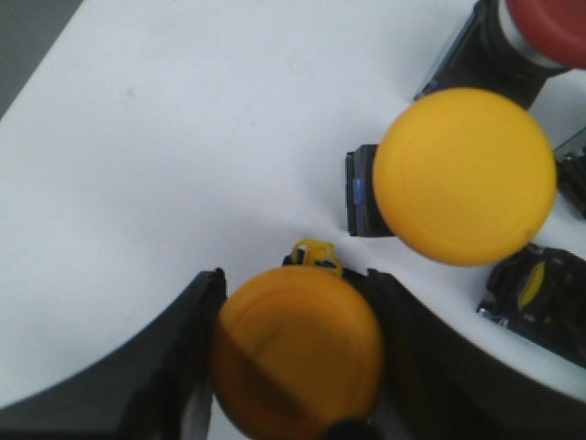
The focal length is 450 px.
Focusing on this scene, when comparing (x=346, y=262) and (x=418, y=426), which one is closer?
(x=418, y=426)

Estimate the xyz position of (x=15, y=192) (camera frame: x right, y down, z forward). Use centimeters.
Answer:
(-10.5, -0.3, 17.1)

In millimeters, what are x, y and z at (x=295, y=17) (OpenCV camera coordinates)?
(1, -70, 175)

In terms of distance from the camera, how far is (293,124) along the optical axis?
0.566 feet

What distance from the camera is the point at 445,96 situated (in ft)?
0.322

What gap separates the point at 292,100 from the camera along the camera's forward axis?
0.173 meters

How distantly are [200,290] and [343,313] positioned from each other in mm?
36

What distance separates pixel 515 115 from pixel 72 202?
151mm

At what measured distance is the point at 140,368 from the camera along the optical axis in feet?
0.240

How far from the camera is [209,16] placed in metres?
0.175

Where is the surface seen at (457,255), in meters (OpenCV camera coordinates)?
(0.034, 0.012, 0.095)

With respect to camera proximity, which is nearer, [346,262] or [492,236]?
[492,236]

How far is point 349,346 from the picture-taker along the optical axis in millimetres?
95

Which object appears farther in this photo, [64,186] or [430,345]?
[64,186]

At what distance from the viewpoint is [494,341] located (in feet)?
0.552

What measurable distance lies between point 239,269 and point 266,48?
3.38 inches

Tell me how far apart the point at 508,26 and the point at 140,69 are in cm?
12.9

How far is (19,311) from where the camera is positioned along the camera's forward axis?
0.168 meters

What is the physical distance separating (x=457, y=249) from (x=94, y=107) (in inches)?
5.62

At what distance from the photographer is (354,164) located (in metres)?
0.151

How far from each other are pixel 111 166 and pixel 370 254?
0.104 meters
